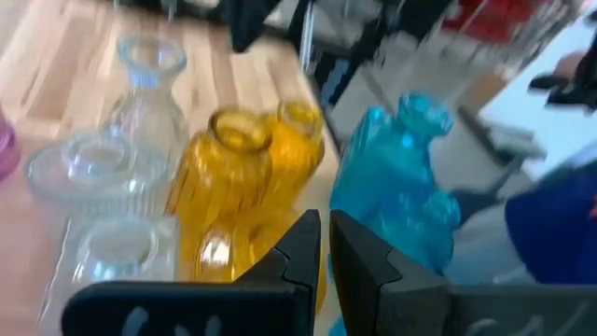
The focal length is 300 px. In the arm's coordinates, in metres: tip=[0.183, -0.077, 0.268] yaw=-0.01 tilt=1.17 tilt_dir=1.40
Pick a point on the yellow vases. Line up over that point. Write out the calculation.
Yellow vases: at (242, 187)
Spot straight below the gripper: below the image
Offset right in the image ~ -0.027 m
Offset up in the image ~ 0.054 m
Image right, in the arm's axes = (cos(yaw), sin(yaw)) = (cos(-0.01), sin(-0.01)) = (1.000, -0.010)
Image up, in the arm's axes = (-sin(yaw), cos(yaw)) = (0.010, 1.000)
Move = offset right * image right + offset up * image up = -0.027 * (1.000, -0.010) + 0.054 * (0.010, 1.000) = (-0.026, 0.054) m
New position = tip + move = (0.183, -0.077) + (-0.026, 0.054) = (0.157, -0.023) m
Length of the move = sqrt((-0.026)**2 + 0.054**2) = 0.060 m
Lined up already (within 0.02 m)? 0.060 >= 0.02, so no
